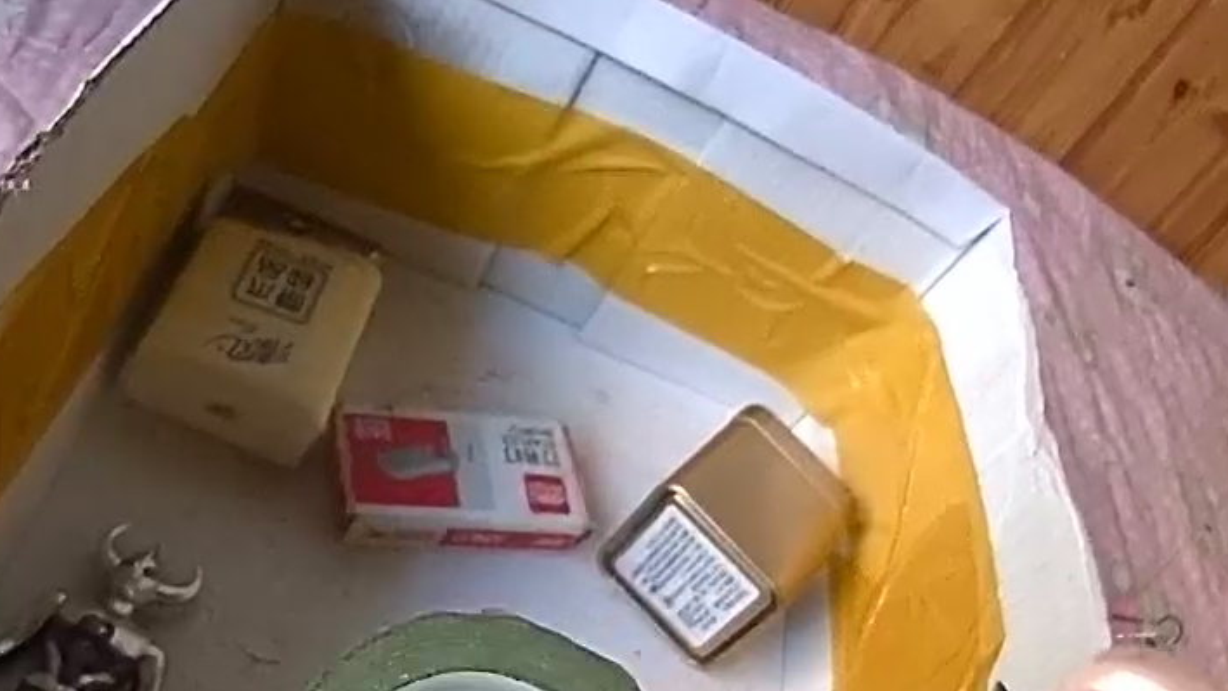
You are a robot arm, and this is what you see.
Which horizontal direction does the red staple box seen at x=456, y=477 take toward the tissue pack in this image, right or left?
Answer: Left
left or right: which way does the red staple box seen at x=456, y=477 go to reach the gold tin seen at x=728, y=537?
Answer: Right
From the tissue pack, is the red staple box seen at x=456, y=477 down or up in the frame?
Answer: Down
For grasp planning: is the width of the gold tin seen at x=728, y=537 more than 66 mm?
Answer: No
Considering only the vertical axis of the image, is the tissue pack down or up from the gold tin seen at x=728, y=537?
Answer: Up
